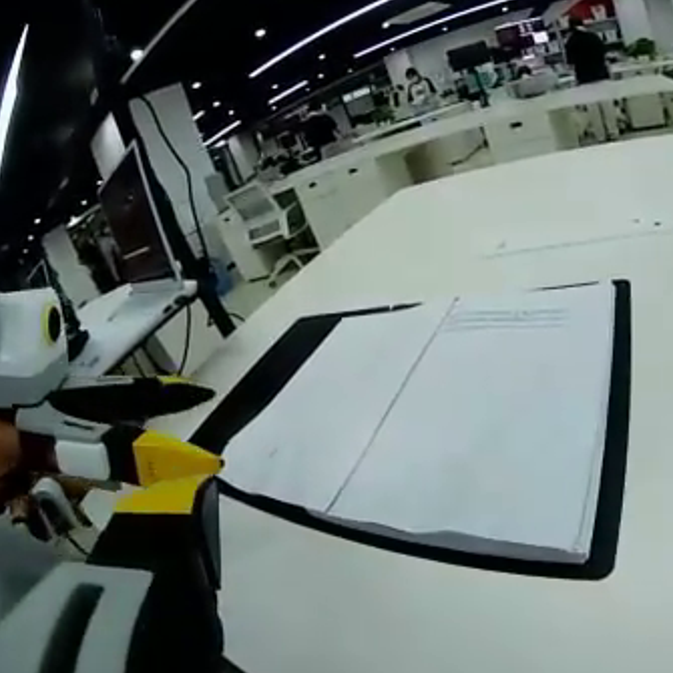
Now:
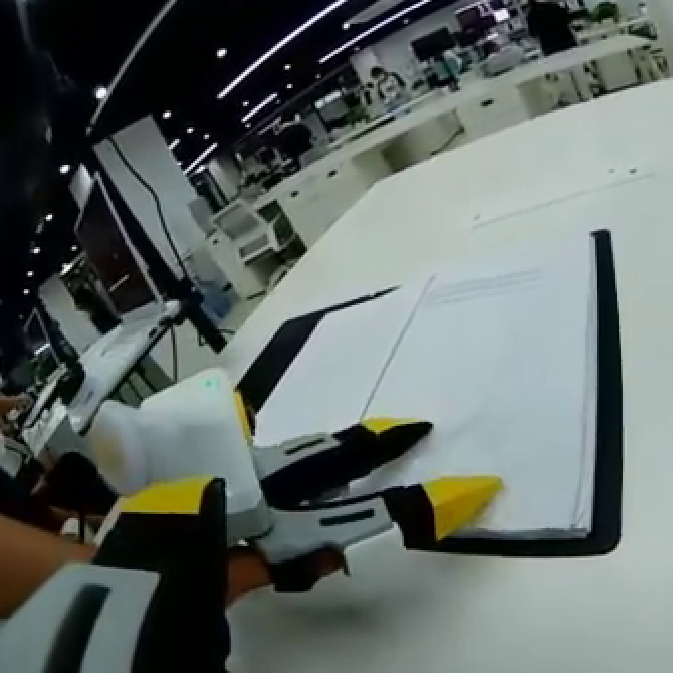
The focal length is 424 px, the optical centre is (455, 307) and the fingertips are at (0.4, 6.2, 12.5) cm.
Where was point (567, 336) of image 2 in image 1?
[583, 378]
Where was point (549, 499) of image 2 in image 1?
[554, 522]
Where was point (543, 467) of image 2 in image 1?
[550, 493]
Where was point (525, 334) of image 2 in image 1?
[543, 371]
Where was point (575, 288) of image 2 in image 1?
[594, 333]
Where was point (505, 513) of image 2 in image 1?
[511, 531]
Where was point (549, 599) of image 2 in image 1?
[546, 612]
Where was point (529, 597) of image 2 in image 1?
[527, 609]
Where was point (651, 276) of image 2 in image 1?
[665, 331]
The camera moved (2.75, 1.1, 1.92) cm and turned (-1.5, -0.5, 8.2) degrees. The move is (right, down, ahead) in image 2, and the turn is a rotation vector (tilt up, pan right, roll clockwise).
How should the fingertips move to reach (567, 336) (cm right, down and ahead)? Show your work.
In image 1: (583, 378)
Lens distortion: too large to triangulate
Depth ≈ 29.8 cm
Right of the camera ≈ 8.1 cm
Down from the camera ≈ 2.1 cm
Offset = (right, down, depth) − fingertips = (8.1, 2.1, 29.8) − (0.4, 6.2, 12.5) = (7.7, -4.1, 17.3) cm
Between the fingers? no
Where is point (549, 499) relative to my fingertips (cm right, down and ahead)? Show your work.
In image 1: (554, 522)
Lens distortion: too large to triangulate
Depth ≈ 20.0 cm
Right of the camera ≈ 4.9 cm
Down from the camera ≈ 10.0 cm
Offset = (right, down, depth) − fingertips = (4.9, 10.0, 20.0) − (0.4, 6.2, 12.5) = (4.5, 3.8, 7.5) cm
Between the fingers? no
